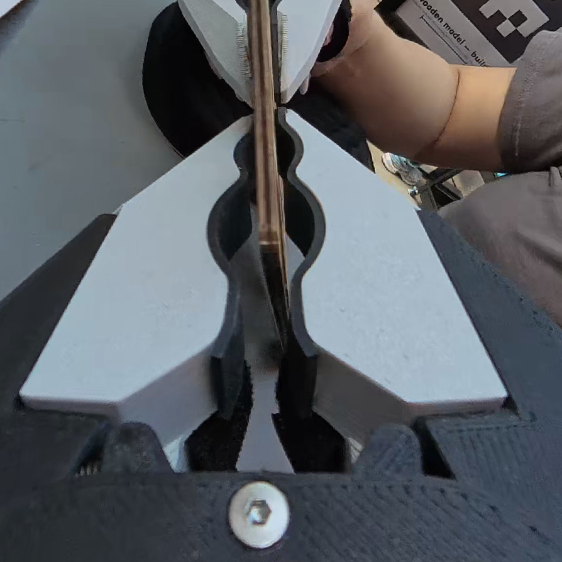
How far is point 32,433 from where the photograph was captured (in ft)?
0.220

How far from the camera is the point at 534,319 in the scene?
0.078 metres

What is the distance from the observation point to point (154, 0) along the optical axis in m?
0.265

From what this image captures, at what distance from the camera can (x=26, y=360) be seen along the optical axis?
7.4 cm
